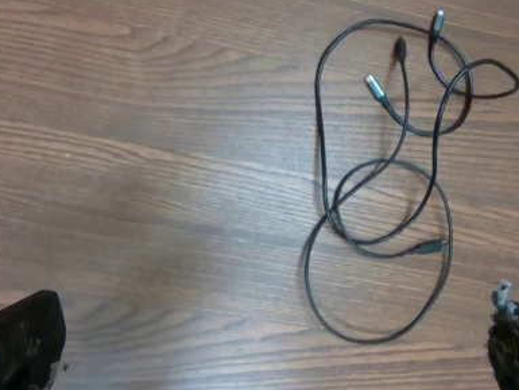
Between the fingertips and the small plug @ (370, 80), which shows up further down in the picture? The fingertips are further down in the picture.
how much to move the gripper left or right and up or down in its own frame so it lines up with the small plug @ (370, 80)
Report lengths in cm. The gripper should go 10.0 cm to the right and 6.5 cm down.
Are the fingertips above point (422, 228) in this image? No.
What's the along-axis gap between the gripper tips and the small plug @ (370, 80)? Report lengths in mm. Looks like 429 mm.
